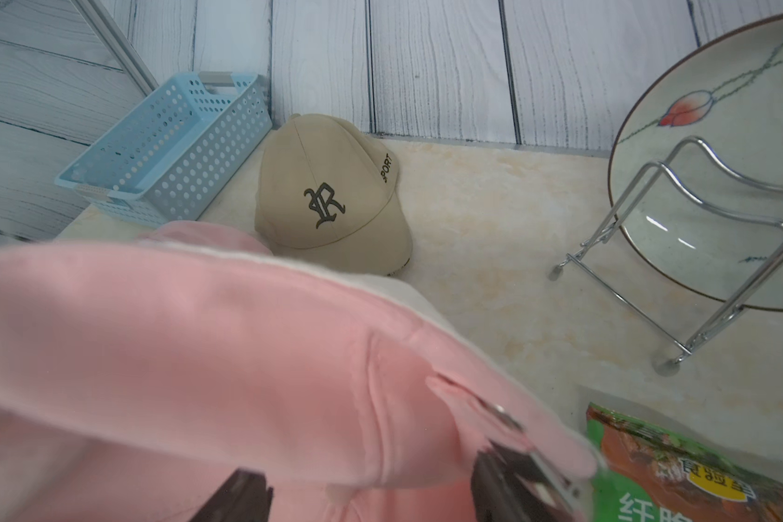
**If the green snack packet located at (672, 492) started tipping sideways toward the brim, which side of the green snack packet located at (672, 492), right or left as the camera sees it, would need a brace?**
left

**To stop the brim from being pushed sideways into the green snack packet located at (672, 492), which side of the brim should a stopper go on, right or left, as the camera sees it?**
right

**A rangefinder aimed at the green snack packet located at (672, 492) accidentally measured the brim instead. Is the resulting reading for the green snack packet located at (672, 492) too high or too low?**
too high

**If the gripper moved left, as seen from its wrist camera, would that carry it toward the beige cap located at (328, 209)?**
yes

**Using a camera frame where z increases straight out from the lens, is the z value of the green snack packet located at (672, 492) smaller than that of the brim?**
yes

